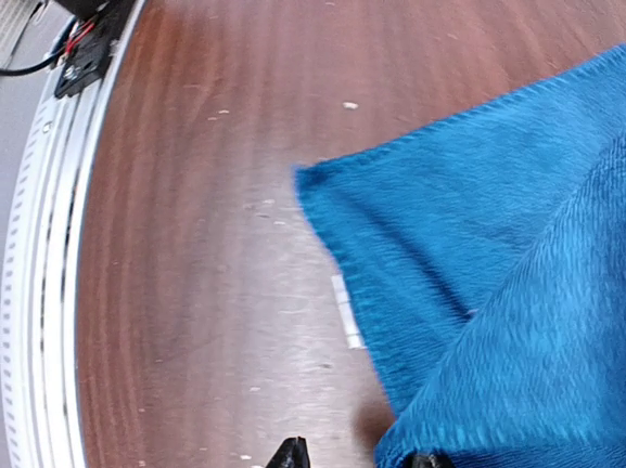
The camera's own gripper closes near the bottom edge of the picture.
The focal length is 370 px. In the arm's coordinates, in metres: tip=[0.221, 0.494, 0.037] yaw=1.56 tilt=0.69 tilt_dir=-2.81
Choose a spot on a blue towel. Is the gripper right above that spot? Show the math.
Blue towel: pixel (536, 210)
Spot straight below the gripper: (373, 438)
Gap right in the picture: about 0.055 m
Gap up in the picture: about 0.070 m
Picture right, in the arm's axes = (cos(yaw), sin(yaw)) = (cos(1.56), sin(1.56)) = (0.011, 1.000)
Picture up, in the arm's axes = (-sin(yaw), cos(yaw)) = (-1.000, 0.011)
Move = gap right * picture right + gap up * picture up = 0.055 * (0.011, 1.000) + 0.070 * (-1.000, 0.011) = (-0.069, 0.056) m
Goal = tip + move = (0.221, 0.494) + (-0.069, 0.056) = (0.152, 0.550) m
Distance to move = sqrt((-0.069)^2 + 0.056^2) = 0.089 m
Lined up (within 0.02 m)? 0.089 >= 0.02, so no
